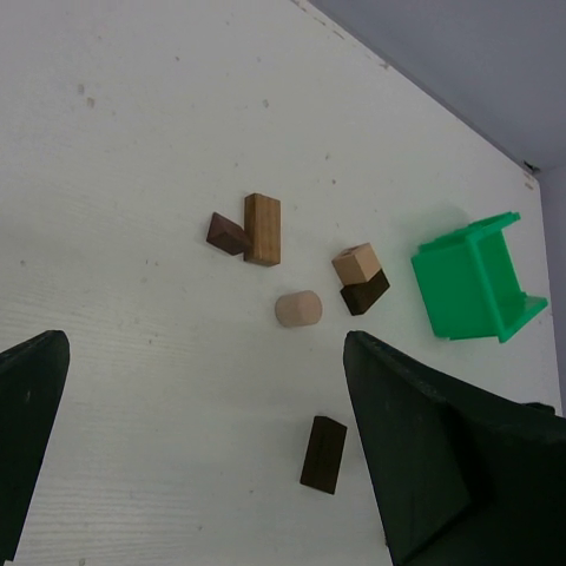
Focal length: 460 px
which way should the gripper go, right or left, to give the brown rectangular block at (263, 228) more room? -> left
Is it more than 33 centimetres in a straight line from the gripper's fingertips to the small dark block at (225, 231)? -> no
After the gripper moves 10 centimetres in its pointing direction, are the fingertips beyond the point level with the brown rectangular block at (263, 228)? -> no
